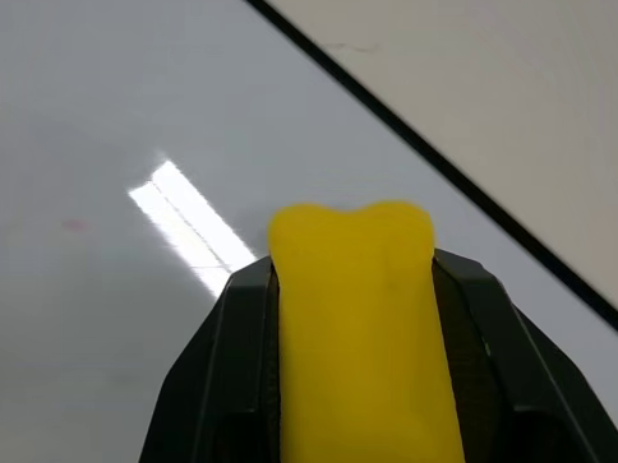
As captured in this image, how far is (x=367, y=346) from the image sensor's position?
8.5 centimetres

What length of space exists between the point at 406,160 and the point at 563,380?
67mm

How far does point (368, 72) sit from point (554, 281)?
0.225ft

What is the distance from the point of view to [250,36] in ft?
0.434

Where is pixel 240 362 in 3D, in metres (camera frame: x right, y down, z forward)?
(-0.009, 0.018, 0.067)

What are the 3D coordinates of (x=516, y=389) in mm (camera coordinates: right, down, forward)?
(26, 20, 64)

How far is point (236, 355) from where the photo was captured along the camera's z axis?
0.068 meters

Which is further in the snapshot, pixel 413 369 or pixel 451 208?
pixel 451 208

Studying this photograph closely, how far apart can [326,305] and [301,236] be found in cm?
1.5

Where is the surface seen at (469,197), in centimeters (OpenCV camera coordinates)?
(3.7, -0.8, 11.8)

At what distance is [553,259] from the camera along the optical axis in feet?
0.371

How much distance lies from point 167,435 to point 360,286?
4.3cm

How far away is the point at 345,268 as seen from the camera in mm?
93

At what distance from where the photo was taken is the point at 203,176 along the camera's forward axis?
0.120 m

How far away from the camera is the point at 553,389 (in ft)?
0.212

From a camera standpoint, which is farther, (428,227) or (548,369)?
(428,227)

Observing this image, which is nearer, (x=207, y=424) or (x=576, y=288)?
(x=207, y=424)

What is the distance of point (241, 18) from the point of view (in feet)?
0.441

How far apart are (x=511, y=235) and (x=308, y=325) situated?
5.6 centimetres

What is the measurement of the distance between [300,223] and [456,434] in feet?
0.149

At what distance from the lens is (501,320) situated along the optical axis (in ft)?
0.239
